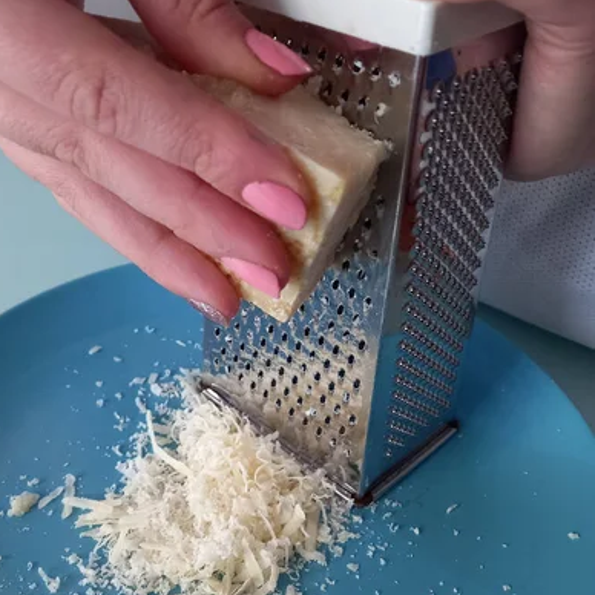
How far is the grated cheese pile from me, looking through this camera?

Roughly 14.6 inches from the viewpoint.

